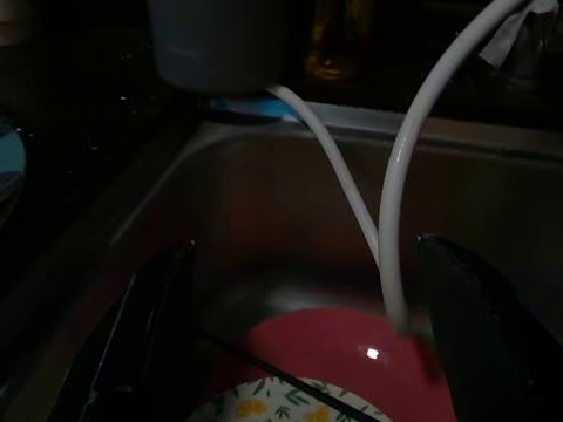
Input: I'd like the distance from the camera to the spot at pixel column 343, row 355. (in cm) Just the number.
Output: 41.2
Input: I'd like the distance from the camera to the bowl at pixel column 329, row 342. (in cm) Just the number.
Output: 42.1
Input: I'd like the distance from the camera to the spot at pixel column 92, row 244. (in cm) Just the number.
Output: 25.1
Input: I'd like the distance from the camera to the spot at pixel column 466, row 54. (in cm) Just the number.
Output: 24.7
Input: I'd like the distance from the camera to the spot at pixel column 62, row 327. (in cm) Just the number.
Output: 22.1
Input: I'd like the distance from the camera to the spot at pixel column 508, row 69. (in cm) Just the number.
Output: 38.5
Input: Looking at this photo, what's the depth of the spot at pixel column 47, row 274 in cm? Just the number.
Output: 21.9
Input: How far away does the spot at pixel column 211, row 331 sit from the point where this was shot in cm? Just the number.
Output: 42.1
